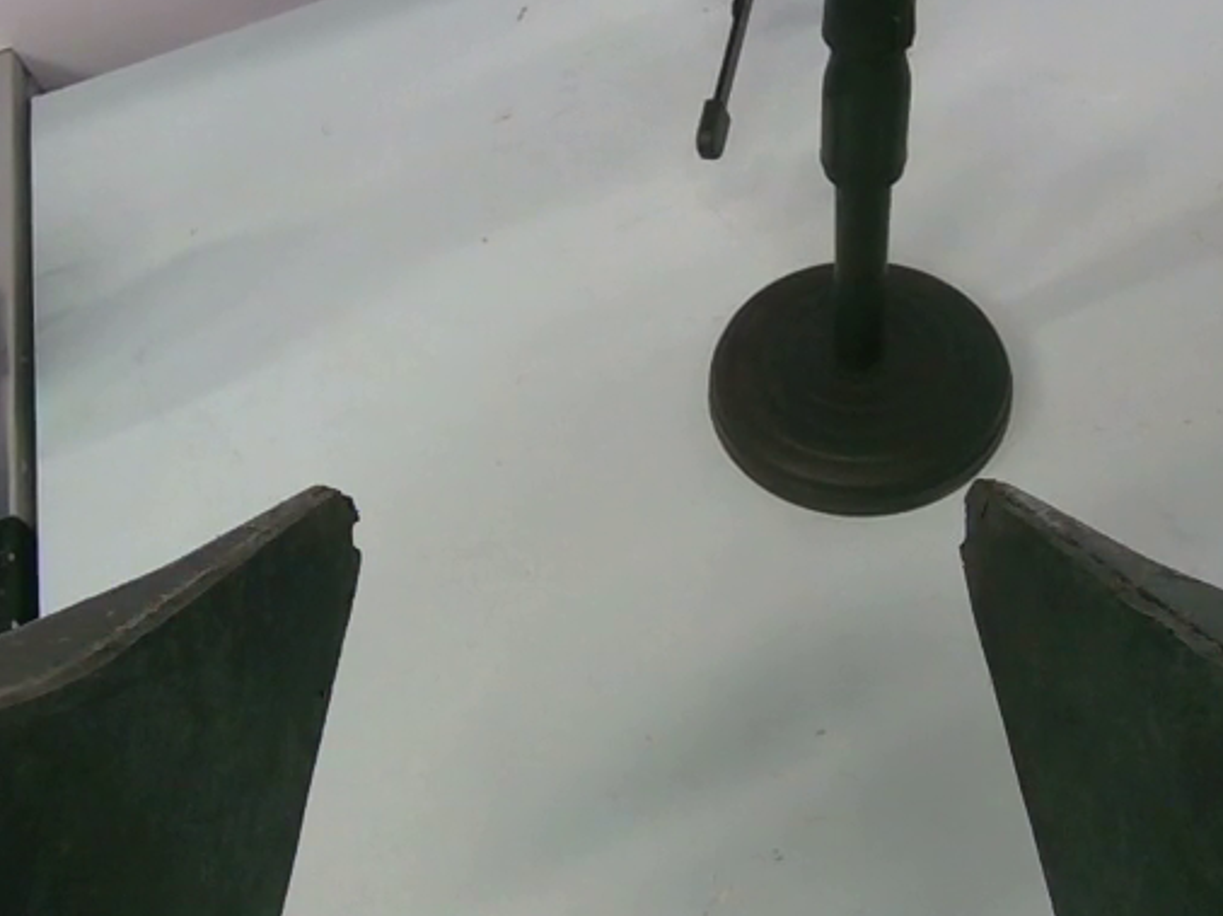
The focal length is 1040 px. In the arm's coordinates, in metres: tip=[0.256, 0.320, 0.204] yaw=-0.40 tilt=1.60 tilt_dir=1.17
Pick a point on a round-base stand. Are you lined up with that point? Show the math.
Round-base stand: at (868, 441)
Spot straight below the gripper: (743, 886)
Error right in the image ≈ 0.050 m
Error up in the image ≈ 0.137 m
Image right, in the arm's axes = (cos(yaw), sin(yaw)) = (cos(-0.40), sin(-0.40)) = (0.921, -0.389)
Image up, in the arm's axes = (-sin(yaw), cos(yaw)) = (0.389, 0.921)
Move = error right · image right + error up · image up = 0.050 · (0.921, -0.389) + 0.137 · (0.389, 0.921) = (0.099, 0.107) m
Target = tip + move = (0.256, 0.320) + (0.099, 0.107) = (0.355, 0.427) m
Distance to move = √(0.099² + 0.107²) = 0.146 m
Lined up (within 0.02 m)? 0.146 ≥ 0.02, so no
